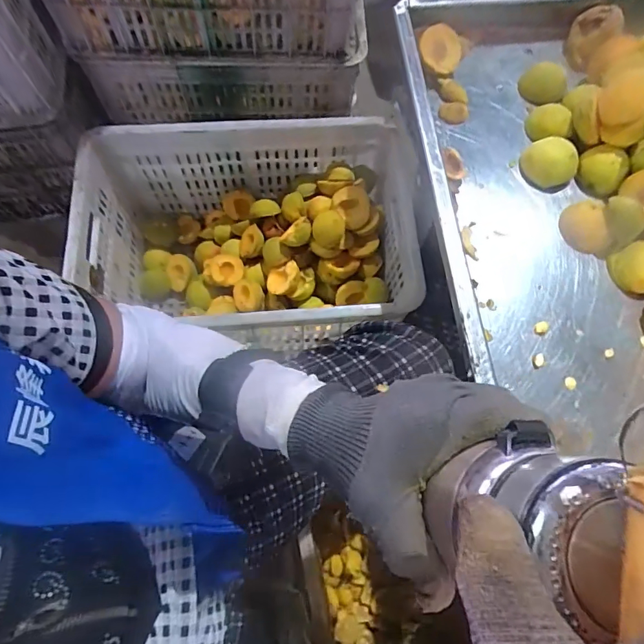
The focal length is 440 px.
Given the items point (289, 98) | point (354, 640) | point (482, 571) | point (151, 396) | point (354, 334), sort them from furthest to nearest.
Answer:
1. point (289, 98)
2. point (354, 640)
3. point (354, 334)
4. point (151, 396)
5. point (482, 571)

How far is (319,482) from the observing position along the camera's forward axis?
448 mm

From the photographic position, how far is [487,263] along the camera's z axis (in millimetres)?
537

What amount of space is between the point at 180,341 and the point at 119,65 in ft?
2.142

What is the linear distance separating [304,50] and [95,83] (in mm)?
379

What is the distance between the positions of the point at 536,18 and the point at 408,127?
229 mm

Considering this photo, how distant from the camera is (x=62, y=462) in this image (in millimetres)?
218

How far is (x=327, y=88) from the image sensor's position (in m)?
0.863

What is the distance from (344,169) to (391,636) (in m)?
0.769

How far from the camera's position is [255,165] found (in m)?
0.820

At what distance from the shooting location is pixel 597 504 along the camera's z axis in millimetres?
155

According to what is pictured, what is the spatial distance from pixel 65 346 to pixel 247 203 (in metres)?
0.615

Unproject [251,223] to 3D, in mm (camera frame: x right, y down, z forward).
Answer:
(-133, -187, 841)

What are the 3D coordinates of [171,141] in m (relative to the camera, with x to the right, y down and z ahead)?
(-0.252, -0.302, 0.745)

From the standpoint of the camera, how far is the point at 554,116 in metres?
0.572

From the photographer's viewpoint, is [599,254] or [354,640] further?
[354,640]

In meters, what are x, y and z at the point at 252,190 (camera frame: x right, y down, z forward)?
(-0.136, -0.257, 0.867)

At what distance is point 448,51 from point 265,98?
1.253ft

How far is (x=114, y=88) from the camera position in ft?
2.625

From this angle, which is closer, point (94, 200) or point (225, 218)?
point (94, 200)

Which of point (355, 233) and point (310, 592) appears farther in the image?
point (355, 233)

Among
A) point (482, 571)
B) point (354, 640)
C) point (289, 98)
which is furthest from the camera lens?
point (289, 98)

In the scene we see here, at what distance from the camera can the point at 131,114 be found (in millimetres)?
855
